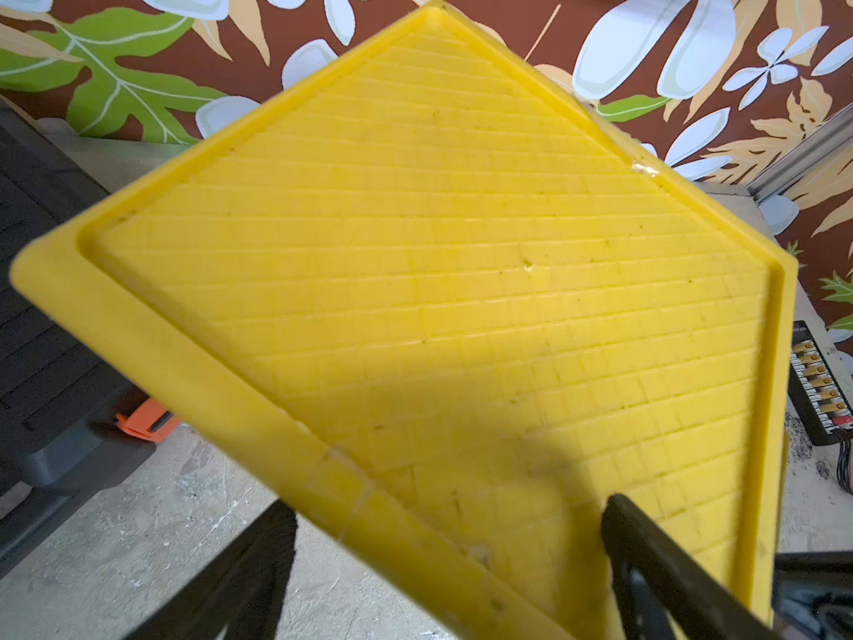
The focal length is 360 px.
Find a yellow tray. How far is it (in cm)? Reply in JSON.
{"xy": [444, 249], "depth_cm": 11.8}
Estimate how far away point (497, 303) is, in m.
0.115
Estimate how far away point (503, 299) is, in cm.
11.7
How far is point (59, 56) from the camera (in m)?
0.294
